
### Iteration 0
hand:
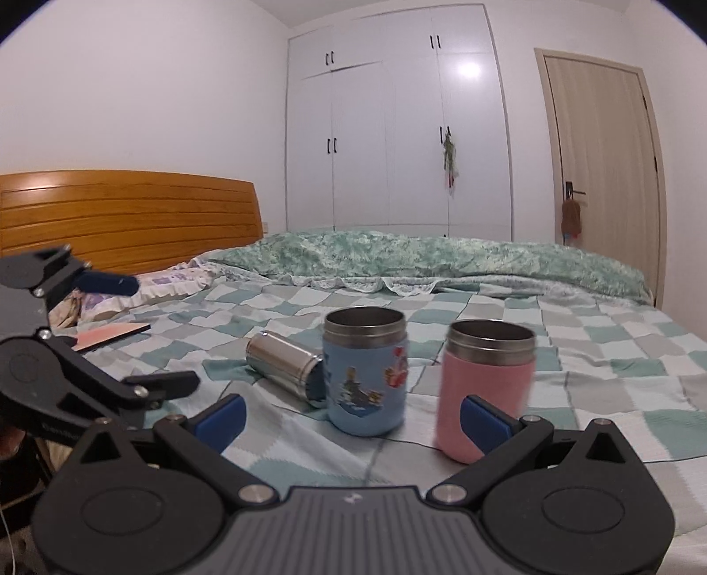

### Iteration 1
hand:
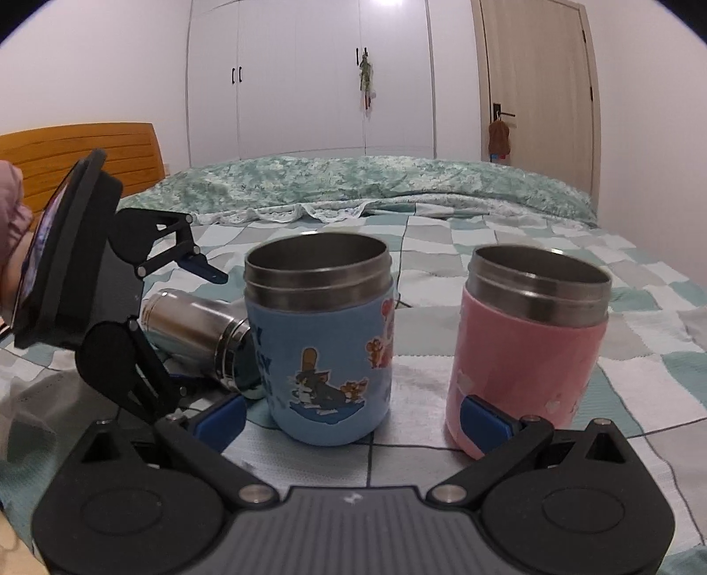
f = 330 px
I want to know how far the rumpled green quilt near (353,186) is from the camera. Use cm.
91.6 centimeters

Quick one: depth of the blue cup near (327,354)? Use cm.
15.6 centimeters

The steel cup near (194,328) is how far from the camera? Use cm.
23.5 centimeters

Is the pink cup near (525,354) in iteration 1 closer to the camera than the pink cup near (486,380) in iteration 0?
Yes

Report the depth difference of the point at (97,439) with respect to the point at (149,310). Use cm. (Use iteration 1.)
-20.5 centimeters

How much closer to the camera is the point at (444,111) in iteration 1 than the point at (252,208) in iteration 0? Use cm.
38.1 centimeters

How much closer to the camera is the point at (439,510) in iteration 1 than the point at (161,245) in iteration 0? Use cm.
139.0 centimeters

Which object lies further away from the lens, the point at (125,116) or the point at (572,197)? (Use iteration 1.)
The point at (125,116)

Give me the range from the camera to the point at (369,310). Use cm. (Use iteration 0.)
35.2 centimeters

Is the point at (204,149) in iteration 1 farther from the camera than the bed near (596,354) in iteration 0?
Yes

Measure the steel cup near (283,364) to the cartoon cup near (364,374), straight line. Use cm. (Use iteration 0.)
14.2 centimeters

